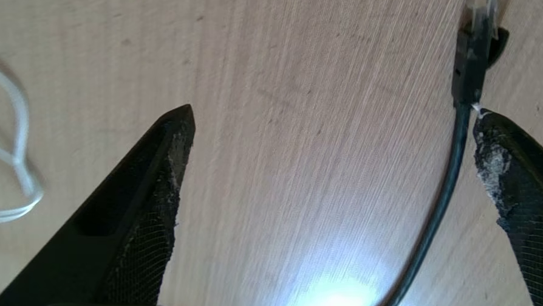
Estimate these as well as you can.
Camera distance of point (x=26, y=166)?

24.8 cm.

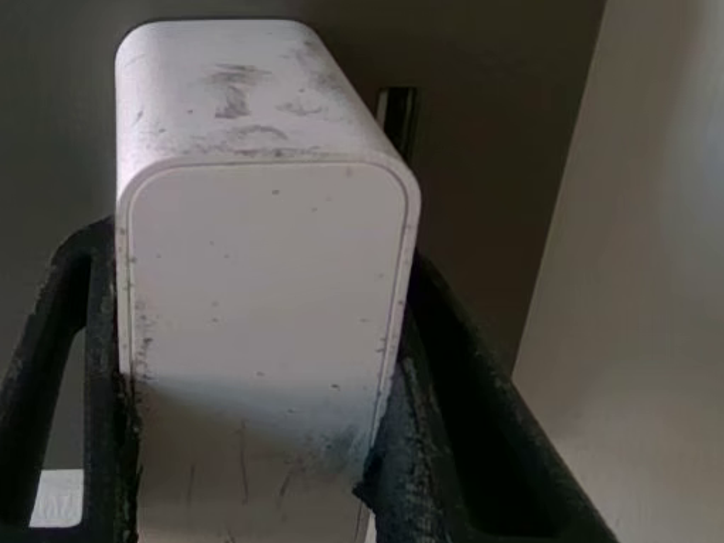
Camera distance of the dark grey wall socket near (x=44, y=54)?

11.9 cm.

